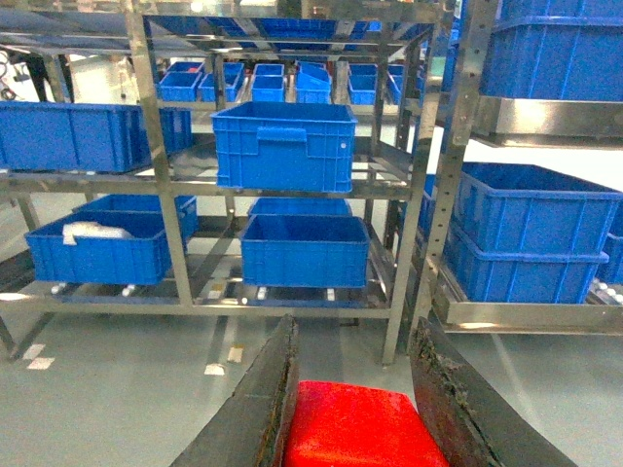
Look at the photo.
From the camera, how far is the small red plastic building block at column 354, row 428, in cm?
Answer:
Looks like 8.0 cm.
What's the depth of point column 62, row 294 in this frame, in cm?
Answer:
Looks like 130.5 cm.
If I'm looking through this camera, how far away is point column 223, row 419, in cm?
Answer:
Close to 6.5 cm.
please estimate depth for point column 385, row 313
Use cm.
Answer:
123.2 cm, roughly.
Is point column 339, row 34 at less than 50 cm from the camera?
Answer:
no
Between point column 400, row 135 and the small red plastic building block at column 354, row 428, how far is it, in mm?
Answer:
The distance is about 1615 mm.
